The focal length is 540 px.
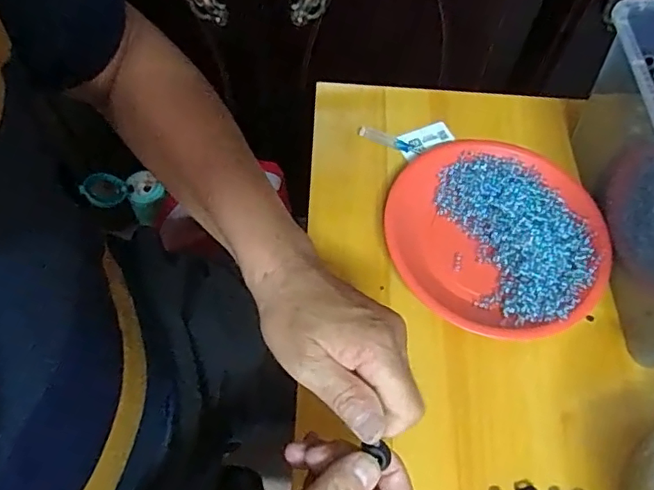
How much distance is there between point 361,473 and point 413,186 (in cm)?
29.2

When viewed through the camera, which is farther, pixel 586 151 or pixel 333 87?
pixel 333 87

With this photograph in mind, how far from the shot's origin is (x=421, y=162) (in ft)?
1.710

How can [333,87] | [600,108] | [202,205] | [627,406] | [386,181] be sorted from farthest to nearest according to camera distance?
[333,87] > [600,108] > [386,181] > [627,406] > [202,205]

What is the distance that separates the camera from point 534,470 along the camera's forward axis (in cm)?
40.4

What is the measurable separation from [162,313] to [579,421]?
0.355 meters

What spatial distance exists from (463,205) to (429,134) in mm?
99

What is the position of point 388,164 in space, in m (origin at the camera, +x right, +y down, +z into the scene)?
(0.062, -0.081, 0.535)

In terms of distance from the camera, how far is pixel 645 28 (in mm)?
467

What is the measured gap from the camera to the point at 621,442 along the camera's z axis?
418 mm

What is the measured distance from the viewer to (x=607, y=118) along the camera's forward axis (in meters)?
0.594

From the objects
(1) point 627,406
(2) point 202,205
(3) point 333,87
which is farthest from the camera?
(3) point 333,87

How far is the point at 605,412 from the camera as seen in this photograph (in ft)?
1.405

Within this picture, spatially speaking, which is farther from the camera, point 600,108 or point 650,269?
point 600,108

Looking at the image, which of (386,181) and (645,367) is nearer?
(645,367)

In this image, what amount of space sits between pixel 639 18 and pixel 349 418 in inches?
16.34

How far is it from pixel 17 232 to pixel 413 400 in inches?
9.06

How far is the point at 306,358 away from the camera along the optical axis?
1.006 ft

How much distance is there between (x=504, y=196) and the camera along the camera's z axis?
1.608 ft

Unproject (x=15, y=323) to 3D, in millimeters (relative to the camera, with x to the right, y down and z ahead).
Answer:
(-157, 39, 271)

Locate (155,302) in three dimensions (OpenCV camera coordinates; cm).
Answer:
(-15.0, 5.0, 46.9)

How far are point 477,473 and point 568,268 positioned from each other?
0.187m

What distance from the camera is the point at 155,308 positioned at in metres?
0.470
